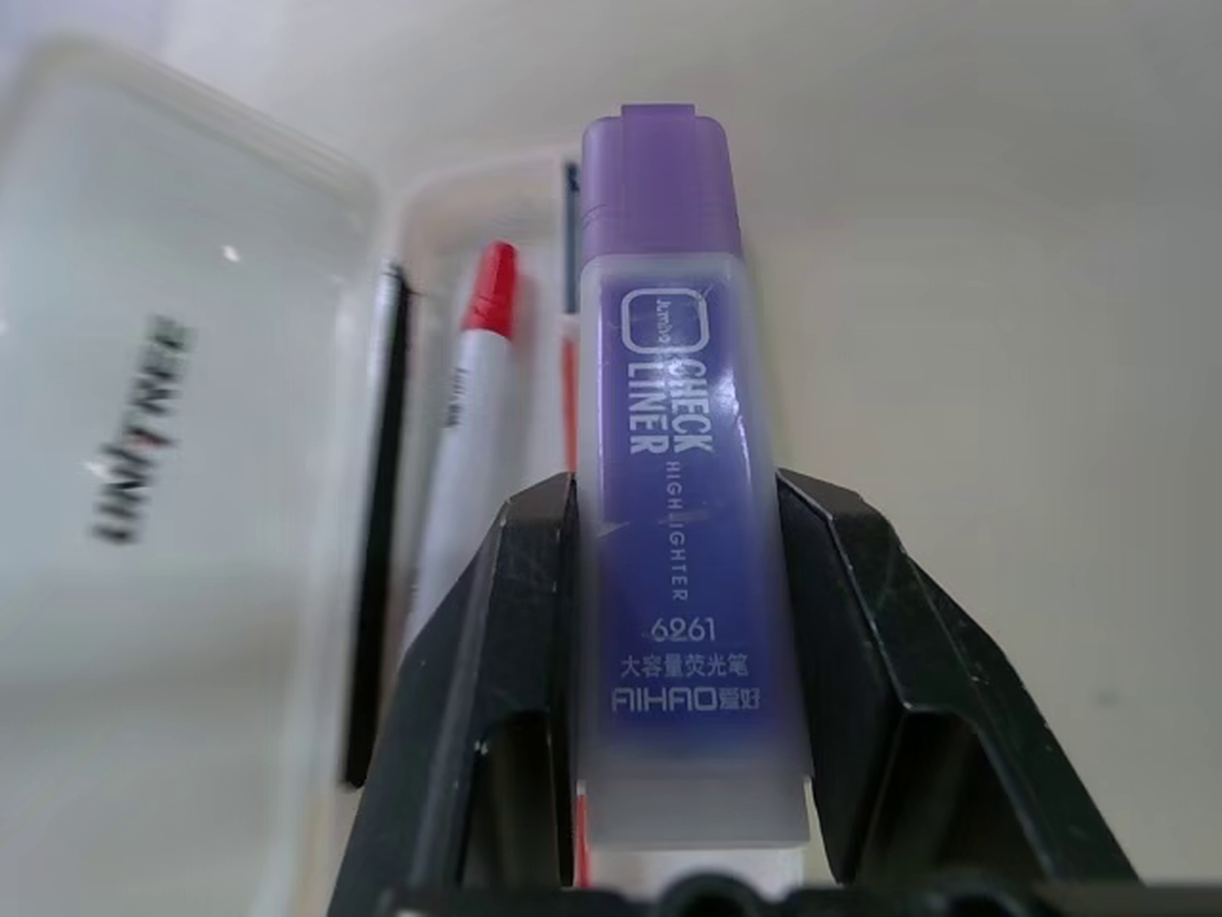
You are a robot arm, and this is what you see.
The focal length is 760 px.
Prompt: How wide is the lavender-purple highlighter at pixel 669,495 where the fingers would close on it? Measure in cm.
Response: 2.3 cm

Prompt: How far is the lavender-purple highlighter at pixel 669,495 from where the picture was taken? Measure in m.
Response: 0.085 m

